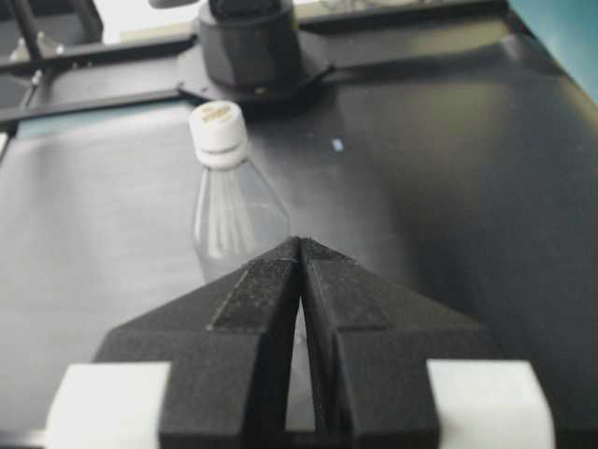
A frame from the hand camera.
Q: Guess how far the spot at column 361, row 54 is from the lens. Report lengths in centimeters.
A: 85.0cm.
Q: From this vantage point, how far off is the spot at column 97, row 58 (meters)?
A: 0.911m.
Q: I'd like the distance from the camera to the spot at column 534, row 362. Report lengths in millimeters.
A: 439mm.
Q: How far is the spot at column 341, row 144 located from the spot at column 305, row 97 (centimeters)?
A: 12.1cm.
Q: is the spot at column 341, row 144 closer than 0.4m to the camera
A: No.
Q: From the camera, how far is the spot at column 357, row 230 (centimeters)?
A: 56.7cm.
